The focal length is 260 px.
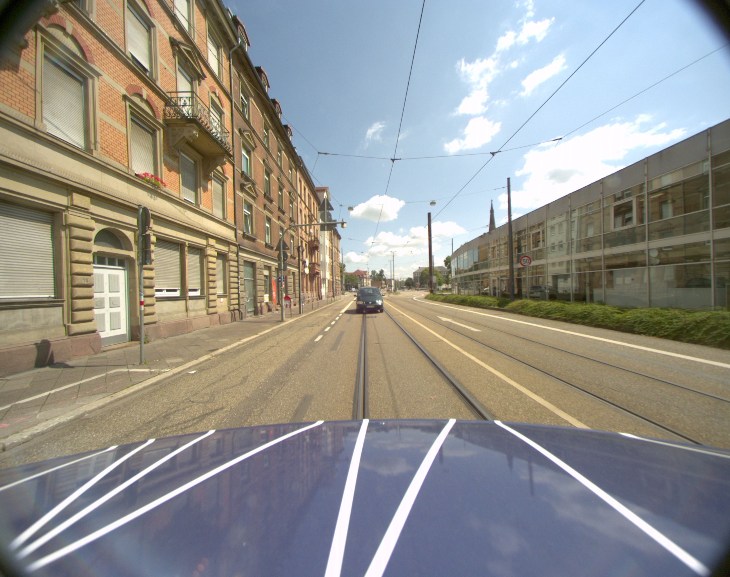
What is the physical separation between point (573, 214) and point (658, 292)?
6504 mm

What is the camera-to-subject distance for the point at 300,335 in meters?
9.84

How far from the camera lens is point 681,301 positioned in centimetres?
1087

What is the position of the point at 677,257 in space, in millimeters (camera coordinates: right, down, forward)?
(14041, -1518, 11582)

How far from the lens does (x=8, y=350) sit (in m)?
4.91

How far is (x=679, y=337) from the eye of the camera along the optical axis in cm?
657

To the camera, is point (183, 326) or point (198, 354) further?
point (183, 326)

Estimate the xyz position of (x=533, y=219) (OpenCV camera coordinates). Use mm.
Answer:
(12881, -5561, 19764)

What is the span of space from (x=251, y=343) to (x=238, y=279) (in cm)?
627

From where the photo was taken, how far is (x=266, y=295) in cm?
1856

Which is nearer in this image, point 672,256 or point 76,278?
point 76,278

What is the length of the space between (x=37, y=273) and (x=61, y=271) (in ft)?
1.13

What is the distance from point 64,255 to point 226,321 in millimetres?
6862

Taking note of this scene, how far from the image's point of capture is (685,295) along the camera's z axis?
35.3ft

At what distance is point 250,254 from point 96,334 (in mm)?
9272

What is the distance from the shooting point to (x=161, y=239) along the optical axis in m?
8.62

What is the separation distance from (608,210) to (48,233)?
21955mm

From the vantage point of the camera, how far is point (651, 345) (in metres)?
6.72

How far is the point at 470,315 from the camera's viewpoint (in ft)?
47.2

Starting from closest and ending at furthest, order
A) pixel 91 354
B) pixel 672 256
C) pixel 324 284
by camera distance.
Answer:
1. pixel 91 354
2. pixel 672 256
3. pixel 324 284

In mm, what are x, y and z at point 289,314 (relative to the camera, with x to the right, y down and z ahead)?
(-5264, 1597, 17452)

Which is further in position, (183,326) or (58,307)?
(183,326)

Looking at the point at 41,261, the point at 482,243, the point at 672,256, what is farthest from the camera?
the point at 482,243
